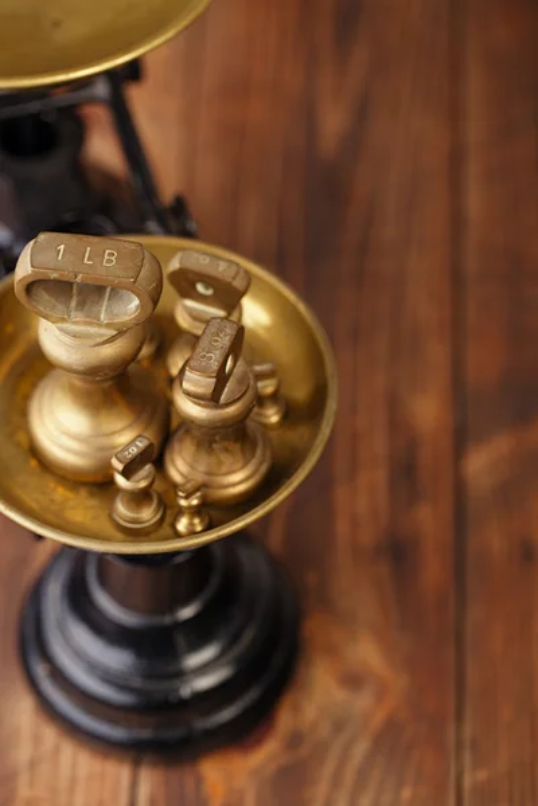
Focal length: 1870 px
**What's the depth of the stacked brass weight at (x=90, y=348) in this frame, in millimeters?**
578 millimeters

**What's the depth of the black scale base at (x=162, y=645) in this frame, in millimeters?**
738 millimeters

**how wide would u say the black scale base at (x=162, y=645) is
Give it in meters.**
0.110 meters

